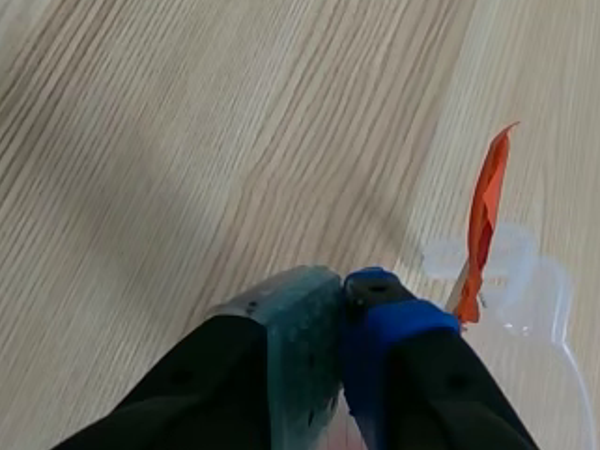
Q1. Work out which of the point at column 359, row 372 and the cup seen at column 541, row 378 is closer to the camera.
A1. the point at column 359, row 372

